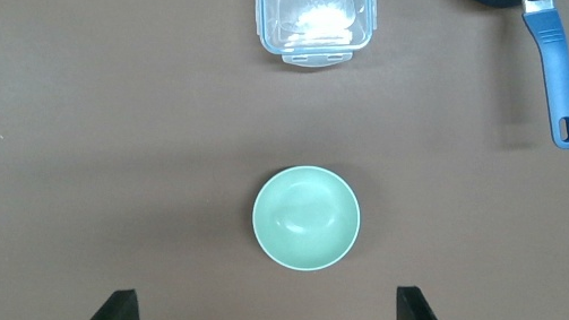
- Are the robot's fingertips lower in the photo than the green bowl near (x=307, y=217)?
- Yes
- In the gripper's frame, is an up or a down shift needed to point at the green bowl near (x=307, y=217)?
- Down
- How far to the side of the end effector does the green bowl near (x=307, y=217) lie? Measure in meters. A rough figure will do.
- Right: 0.03 m
